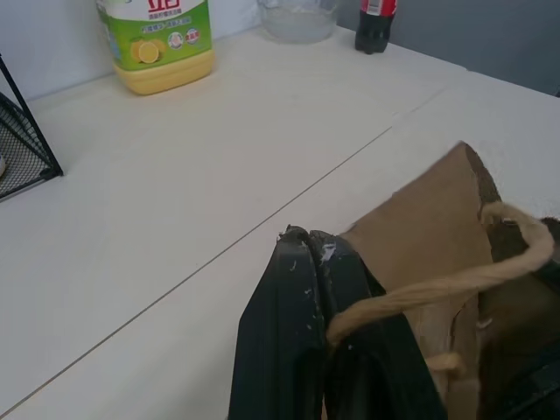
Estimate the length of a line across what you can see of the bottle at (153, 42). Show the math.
Real size ≈ 14.6 cm
Edges: (110, 48), (211, 36)
Size in the image = √((211 - 110)² + (48 - 36)²) = 102 px
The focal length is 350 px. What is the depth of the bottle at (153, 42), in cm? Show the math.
Distance from the camera = focal length × real size / size in the image = 350 × 14.6 / 102 = 50.1 cm
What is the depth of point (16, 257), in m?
0.314
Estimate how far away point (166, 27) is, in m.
0.473
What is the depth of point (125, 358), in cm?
25.2
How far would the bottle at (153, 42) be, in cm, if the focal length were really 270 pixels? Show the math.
Distance from the camera = focal length × real size / size in the image = 270 × 14.6 / 102 = 38.6 cm
